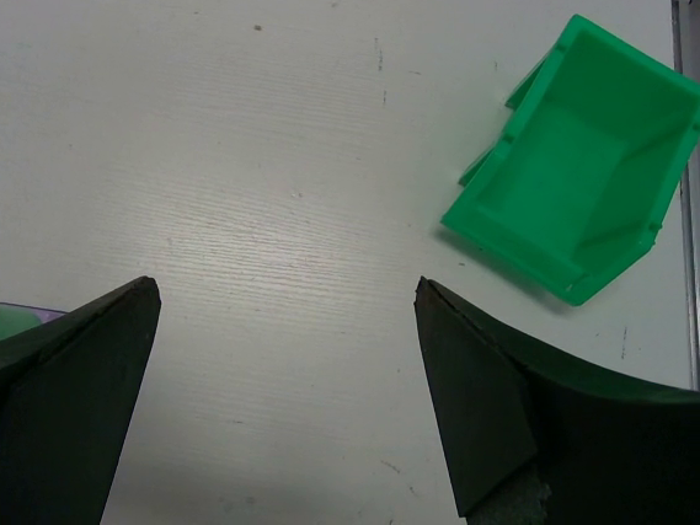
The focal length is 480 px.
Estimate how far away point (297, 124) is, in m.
0.404
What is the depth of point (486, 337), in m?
0.097
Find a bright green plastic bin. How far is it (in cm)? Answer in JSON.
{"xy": [567, 198], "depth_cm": 40.5}
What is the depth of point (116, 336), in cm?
11.7
